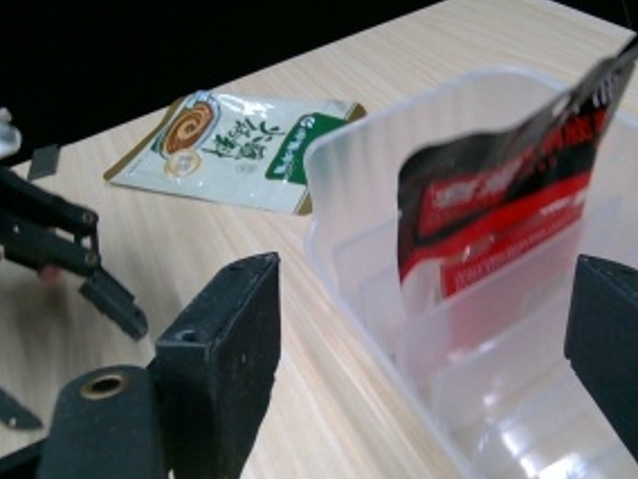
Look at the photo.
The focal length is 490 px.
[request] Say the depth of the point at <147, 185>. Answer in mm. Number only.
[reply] 394
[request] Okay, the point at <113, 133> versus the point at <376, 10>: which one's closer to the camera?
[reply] point at <113, 133>
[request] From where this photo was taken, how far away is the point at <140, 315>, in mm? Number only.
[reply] 263
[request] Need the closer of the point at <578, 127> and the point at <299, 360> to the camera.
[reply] point at <578, 127>
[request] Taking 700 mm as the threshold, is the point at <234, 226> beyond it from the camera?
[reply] No
